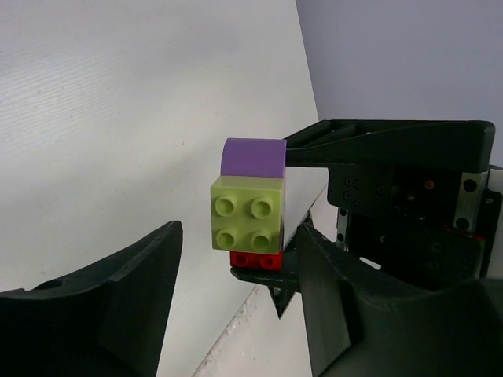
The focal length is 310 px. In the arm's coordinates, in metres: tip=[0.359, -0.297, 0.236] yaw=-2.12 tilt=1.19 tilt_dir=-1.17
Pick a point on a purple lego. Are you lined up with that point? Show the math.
Purple lego: at (247, 157)
Spot straight below the gripper: (236, 228)
Offset right in the image ≈ 0.005 m
Offset up in the image ≈ 0.035 m
Image right, in the arm's axes = (cos(yaw), sin(yaw)) = (cos(-2.12), sin(-2.12)) = (-0.522, -0.853)
Image up, in the arm's axes = (-sin(yaw), cos(yaw)) = (0.853, -0.522)
Move = offset right × image right + offset up × image up = 0.005 × (-0.522, -0.853) + 0.035 × (0.853, -0.522) = (0.027, -0.023) m
Target = tip + move = (0.359, -0.297) + (0.027, -0.023) = (0.386, -0.320) m
Length of the move = √(0.027² + (-0.023)²) = 0.035 m
Lined up (within 0.02 m)? 0.035 ≥ 0.02, so no
